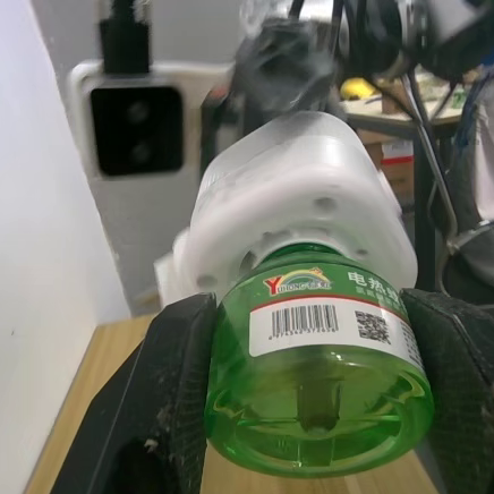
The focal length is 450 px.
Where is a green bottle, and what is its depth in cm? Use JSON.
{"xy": [321, 390], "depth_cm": 7.2}
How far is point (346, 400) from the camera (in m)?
0.074
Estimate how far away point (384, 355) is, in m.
0.069
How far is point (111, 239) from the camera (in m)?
0.733
